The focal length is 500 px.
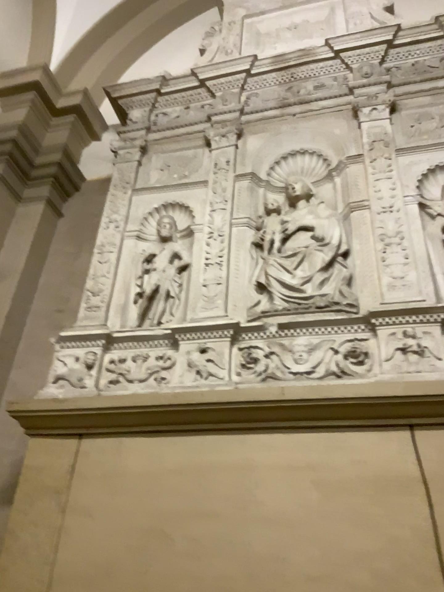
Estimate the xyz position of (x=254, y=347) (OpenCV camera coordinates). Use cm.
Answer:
(12, 21, 196)

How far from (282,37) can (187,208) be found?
1391 mm

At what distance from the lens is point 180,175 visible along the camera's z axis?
8.91ft

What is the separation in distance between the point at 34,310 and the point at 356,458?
1799mm

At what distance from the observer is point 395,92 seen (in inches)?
102

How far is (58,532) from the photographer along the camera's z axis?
1.73 m

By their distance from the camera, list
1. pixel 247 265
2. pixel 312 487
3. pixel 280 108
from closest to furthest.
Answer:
1. pixel 312 487
2. pixel 247 265
3. pixel 280 108

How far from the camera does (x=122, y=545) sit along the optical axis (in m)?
1.65

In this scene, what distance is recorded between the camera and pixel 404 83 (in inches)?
103

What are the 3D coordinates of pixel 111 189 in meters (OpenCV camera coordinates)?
(-0.61, -0.57, 2.72)

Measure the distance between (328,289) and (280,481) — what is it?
800mm

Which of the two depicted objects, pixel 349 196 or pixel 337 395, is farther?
pixel 349 196

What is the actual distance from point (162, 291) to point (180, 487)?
916 millimetres

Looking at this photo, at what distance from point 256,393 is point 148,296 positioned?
826 mm

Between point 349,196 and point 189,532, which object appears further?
point 349,196

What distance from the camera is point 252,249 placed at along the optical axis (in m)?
2.29

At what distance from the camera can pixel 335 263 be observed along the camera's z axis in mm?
2121

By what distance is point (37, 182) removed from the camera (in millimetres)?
2902

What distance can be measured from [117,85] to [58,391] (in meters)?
2.09

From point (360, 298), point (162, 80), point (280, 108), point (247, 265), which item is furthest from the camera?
point (162, 80)

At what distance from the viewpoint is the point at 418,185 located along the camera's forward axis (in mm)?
2254

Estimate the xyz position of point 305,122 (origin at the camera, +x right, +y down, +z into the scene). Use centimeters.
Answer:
(45, -93, 270)

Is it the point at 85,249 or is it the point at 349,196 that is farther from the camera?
the point at 85,249
